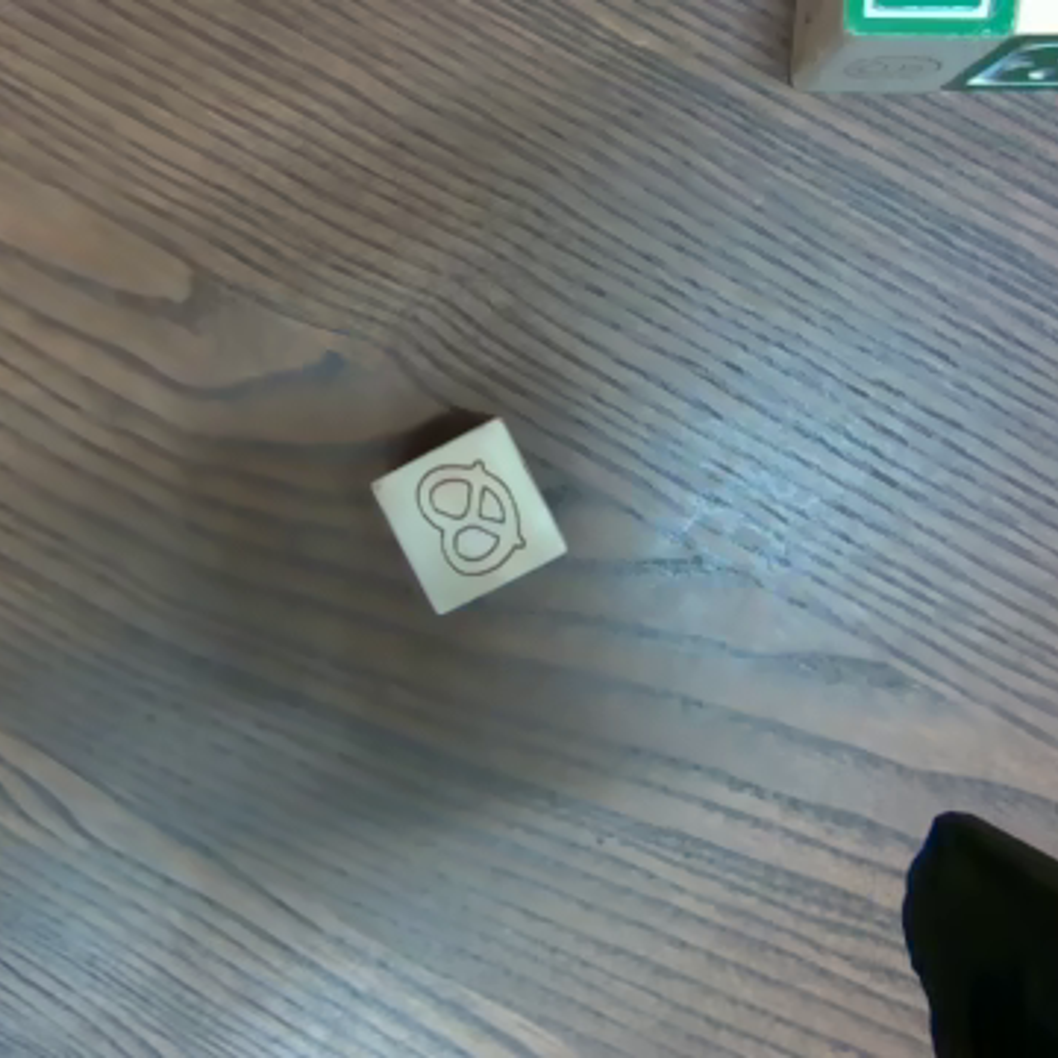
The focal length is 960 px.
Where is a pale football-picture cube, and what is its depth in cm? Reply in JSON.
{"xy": [465, 509], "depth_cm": 19.0}
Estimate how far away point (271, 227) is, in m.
0.218
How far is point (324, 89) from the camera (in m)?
0.214
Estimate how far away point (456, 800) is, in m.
0.228
